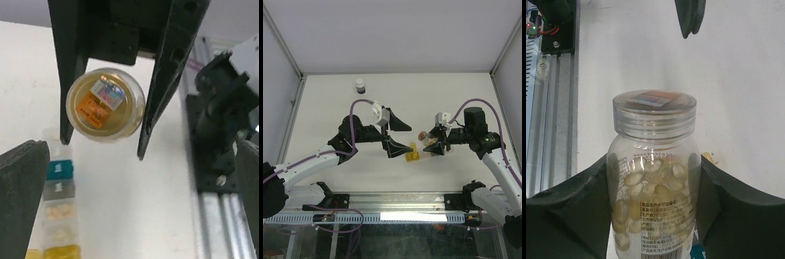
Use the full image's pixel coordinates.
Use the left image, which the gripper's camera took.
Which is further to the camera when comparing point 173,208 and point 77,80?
point 173,208

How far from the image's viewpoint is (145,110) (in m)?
0.220

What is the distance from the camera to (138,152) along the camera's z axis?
0.761 ft

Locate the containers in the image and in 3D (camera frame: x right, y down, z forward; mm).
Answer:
(58, 213), at (-88, 104, 413)

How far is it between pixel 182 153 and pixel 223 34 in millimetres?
370

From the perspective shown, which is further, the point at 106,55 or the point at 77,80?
the point at 106,55

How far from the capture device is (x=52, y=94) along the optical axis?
54.6 centimetres

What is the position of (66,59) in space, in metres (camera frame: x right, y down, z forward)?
(-0.041, -0.046, 0.212)

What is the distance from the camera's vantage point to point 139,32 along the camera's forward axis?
9.15 inches

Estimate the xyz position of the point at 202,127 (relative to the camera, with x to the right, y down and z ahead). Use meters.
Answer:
(0.111, -0.003, 0.487)

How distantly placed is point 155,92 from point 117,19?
5.8 cm

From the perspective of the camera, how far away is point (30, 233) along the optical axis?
13.3cm

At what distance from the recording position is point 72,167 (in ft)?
1.419

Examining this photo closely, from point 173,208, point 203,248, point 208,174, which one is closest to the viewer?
point 203,248

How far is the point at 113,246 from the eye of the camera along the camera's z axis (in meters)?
0.398

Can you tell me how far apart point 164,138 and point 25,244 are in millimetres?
403

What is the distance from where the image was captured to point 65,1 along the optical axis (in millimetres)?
192

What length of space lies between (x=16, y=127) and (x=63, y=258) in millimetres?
217
